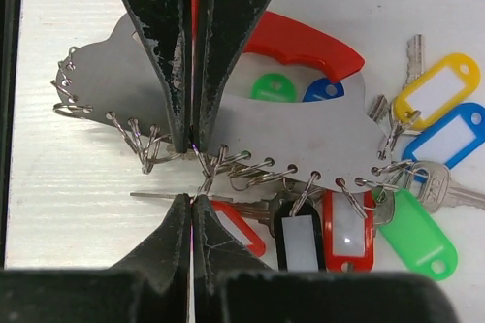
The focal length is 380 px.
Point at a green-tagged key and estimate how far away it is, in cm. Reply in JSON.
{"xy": [414, 235], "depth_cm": 17.4}
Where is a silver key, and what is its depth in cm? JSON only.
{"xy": [440, 191], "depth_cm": 18.1}
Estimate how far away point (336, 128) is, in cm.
16.5
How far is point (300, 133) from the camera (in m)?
0.16
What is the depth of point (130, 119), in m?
0.16
